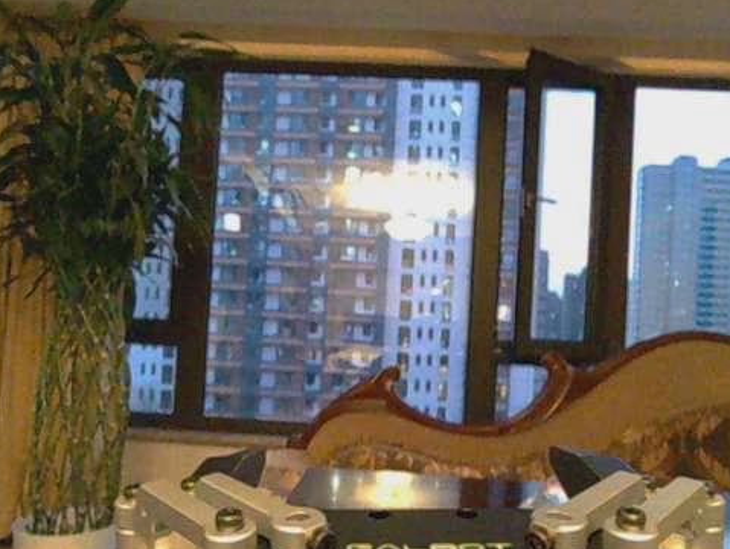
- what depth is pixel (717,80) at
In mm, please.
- Around 2628 millimetres
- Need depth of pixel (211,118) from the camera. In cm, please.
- Around 256.6 centimetres
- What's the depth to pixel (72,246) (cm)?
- Around 171.0 centimetres
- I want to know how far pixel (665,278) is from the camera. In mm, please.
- Around 2581 millimetres
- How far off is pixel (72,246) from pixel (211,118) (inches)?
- Around 41.0 inches
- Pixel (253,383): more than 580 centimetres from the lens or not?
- No
